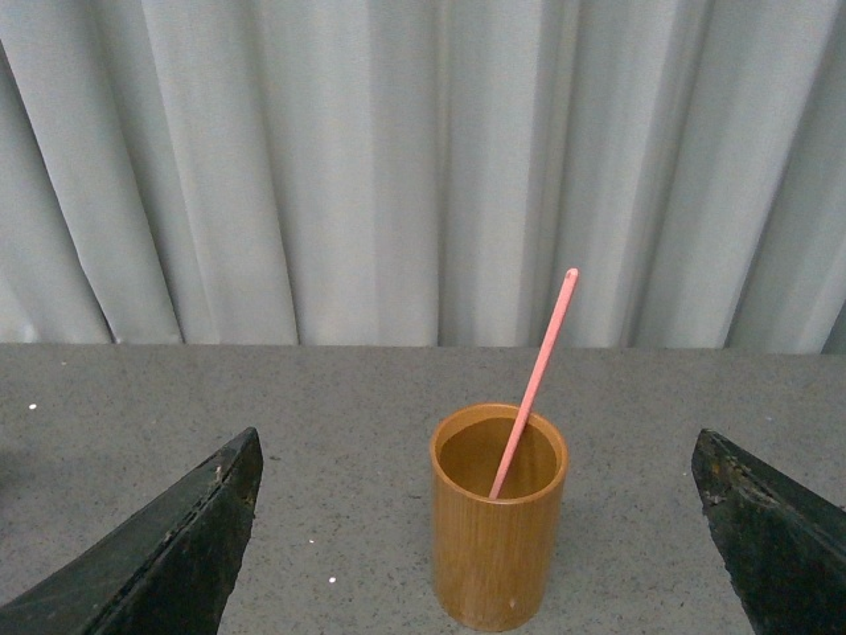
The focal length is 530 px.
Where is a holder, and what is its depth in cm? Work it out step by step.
Position in the image: (499, 517)
Endpoints: (432, 517), (558, 517)
Span in pixels = 558 − 432 = 126 px
Physical span ≈ 7.3 cm
Distance = focal length × physical span / span in pixels = 530 × 7.3 / 126 = 30.7 cm
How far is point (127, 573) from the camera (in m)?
0.064
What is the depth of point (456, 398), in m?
0.555
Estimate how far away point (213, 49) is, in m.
0.463
